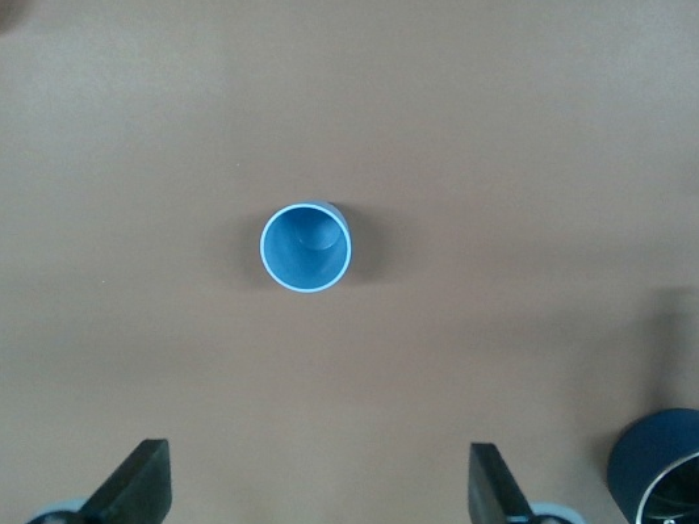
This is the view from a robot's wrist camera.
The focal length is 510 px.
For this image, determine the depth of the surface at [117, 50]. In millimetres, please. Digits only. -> 505
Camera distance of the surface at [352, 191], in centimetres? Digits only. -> 53.0
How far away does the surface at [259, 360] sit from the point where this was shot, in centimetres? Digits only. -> 58.1
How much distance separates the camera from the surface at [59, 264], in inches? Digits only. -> 22.2
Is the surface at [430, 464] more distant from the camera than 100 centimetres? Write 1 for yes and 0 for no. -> 0
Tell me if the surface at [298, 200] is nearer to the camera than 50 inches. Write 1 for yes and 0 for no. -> 1
